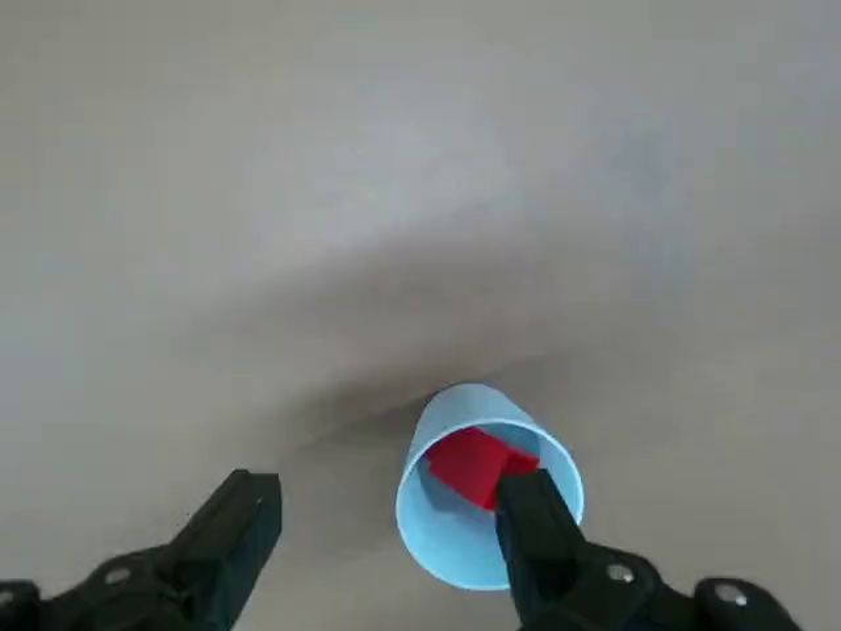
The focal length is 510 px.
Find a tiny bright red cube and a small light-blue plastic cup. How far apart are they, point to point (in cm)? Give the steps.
Tiny bright red cube: pixel (475, 464), depth ≈ 23.4 cm
Small light-blue plastic cup: pixel (454, 550), depth ≈ 23.0 cm
Gap in the image plane ≈ 3.9 cm
Depth gap = 23.4 − 23.0 = 0.4 cm
Straight-line distance = √(gap in the image plane² + depth gap²) = √(3.9² + 0.4²) = 3.9 cm
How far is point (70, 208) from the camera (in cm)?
25.7
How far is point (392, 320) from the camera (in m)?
0.274
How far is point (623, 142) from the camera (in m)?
0.264
